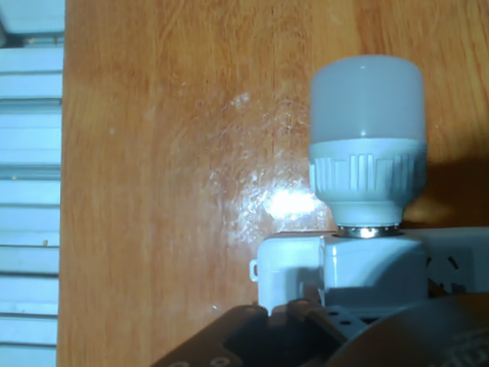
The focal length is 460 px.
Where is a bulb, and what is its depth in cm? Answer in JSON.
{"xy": [367, 110], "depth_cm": 19.0}
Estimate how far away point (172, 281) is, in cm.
29.4
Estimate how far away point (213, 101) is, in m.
0.295
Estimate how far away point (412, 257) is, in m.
0.178
